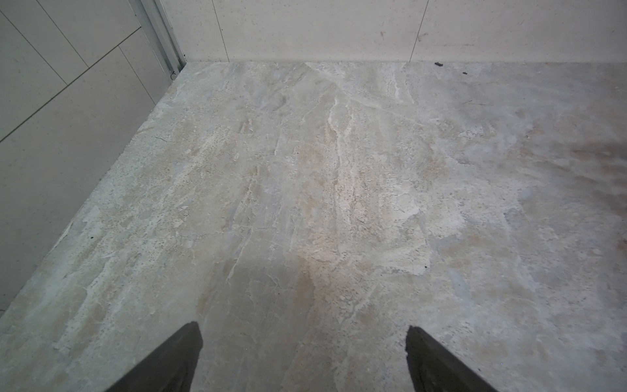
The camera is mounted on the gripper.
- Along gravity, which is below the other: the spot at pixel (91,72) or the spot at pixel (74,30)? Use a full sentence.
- The one that's lower is the spot at pixel (91,72).
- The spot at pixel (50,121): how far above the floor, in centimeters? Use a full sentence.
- The spot at pixel (50,121) is 3.0 cm above the floor.
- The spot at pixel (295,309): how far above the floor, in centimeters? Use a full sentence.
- Measured up from the floor, the spot at pixel (295,309) is at 0.0 cm.
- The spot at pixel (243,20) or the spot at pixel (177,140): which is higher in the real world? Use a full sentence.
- Of the spot at pixel (243,20) and the spot at pixel (177,140), the spot at pixel (243,20) is higher.
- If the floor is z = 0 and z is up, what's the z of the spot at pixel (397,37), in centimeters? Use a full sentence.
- The spot at pixel (397,37) is 2.0 cm above the floor.
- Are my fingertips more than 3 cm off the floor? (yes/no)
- yes
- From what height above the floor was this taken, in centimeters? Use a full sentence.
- The camera is 16.2 cm above the floor.
